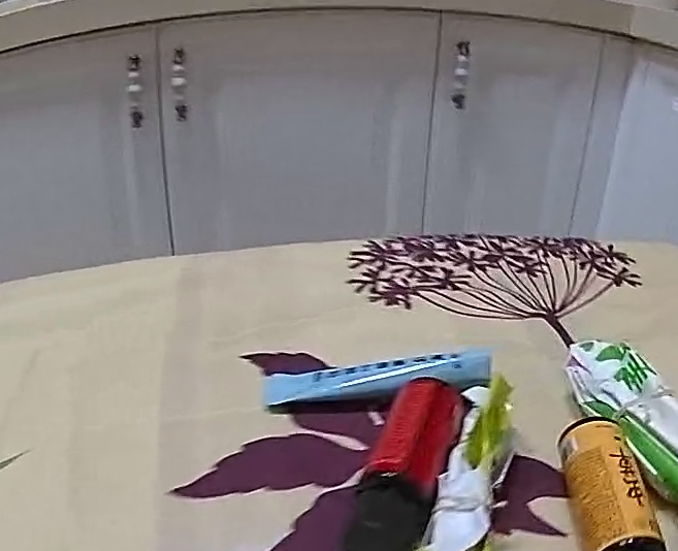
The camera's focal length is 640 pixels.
1. Which has the larger depth value, the blue sachet seen at (378, 377) or the orange bottle seen at (615, 508)? Tell me briefly.
The more distant is the blue sachet.
2. Depth reading at the red-black bottle seen at (404, 466)? Roughly is fine. Tell me briefly.
About 175 mm.
3. How far apart, point to point, are the blue sachet seen at (378, 377) and the crumpled green-white wrapper seen at (631, 404)? Roughly is fine. Tell me briefly.
approx 93 mm
4. Which is the more distant of the green-yellow wrapper seen at (465, 523) and the crumpled green-white wrapper seen at (631, 404)? Tell me briefly.
I think the crumpled green-white wrapper.
